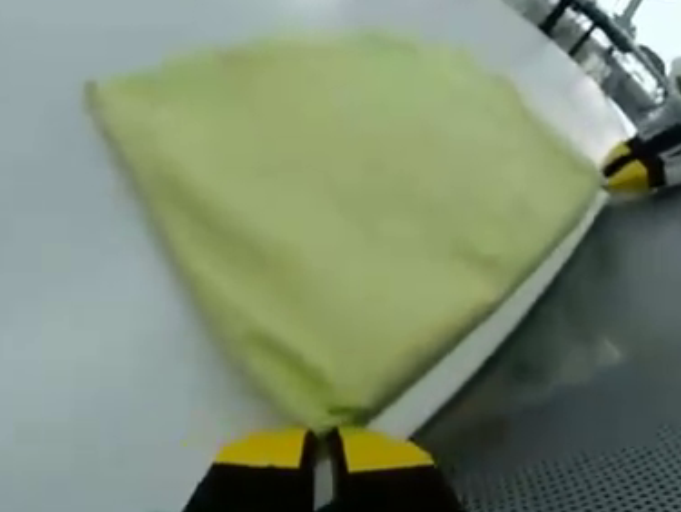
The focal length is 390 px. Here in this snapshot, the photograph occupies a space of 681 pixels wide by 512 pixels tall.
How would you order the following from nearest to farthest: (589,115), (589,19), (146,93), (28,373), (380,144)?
(28,373)
(146,93)
(380,144)
(589,115)
(589,19)

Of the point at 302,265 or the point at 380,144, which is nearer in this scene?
the point at 302,265

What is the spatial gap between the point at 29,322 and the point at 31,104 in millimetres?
130

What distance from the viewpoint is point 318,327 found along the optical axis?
14.6 cm

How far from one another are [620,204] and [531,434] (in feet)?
1.015

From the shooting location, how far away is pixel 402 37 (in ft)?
1.054

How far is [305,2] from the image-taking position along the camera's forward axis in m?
0.301

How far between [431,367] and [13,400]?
16.5cm

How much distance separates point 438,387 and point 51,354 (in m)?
0.152

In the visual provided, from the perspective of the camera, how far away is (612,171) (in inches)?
11.76

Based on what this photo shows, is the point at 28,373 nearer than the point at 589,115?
Yes

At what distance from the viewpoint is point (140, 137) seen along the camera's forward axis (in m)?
0.155

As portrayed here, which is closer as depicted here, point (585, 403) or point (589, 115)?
point (585, 403)

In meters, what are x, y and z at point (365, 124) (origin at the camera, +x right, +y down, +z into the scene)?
(0.016, -0.080, 0.224)

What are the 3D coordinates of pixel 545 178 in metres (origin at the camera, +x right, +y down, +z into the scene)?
(0.168, -0.063, 0.279)

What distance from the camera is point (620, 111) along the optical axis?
61.2cm

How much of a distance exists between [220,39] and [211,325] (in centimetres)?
20.3

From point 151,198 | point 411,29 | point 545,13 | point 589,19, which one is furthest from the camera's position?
point 545,13

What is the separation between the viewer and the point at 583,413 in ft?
0.590

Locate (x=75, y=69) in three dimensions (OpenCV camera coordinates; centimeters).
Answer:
(-15.7, -11.3, 17.1)

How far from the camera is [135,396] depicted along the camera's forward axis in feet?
0.362

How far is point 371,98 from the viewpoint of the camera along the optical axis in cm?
24.1

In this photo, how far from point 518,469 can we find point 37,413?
20.2cm
